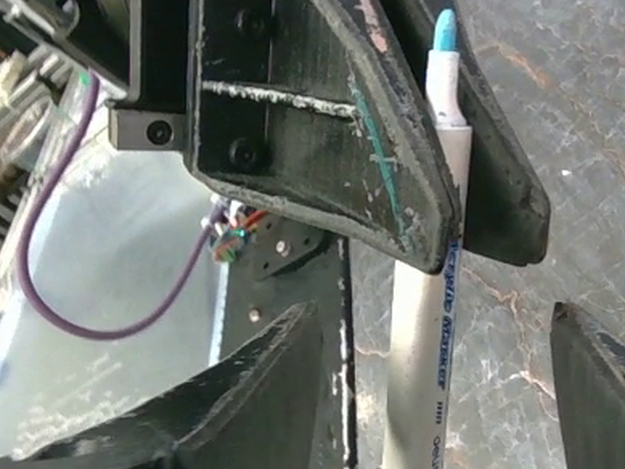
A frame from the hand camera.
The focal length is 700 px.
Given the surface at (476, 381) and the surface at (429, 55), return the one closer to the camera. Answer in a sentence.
Pretty sure it's the surface at (429, 55).

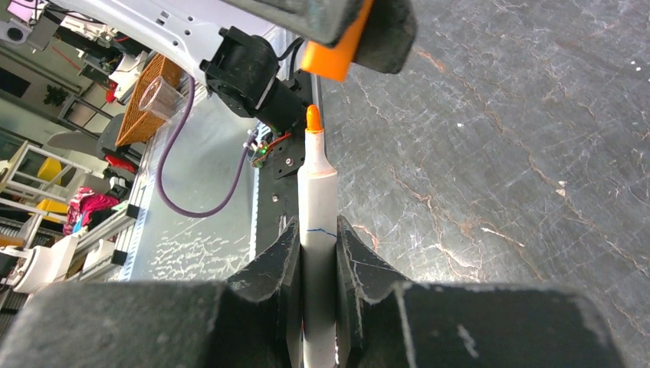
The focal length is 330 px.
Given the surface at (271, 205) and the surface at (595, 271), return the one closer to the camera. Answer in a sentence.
Pretty sure it's the surface at (595, 271).

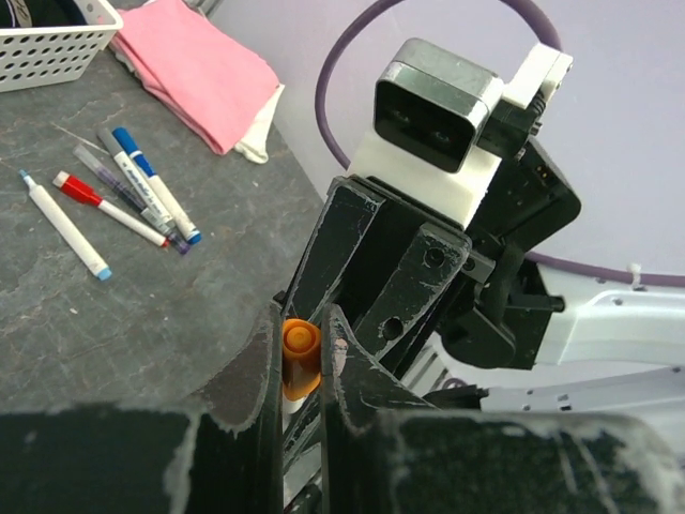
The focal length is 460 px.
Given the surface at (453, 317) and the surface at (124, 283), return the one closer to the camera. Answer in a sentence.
Pretty sure it's the surface at (453, 317).

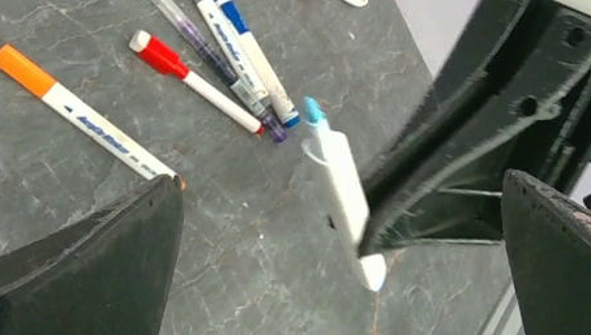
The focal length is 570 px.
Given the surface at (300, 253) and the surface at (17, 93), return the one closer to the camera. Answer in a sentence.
Pretty sure it's the surface at (17, 93).

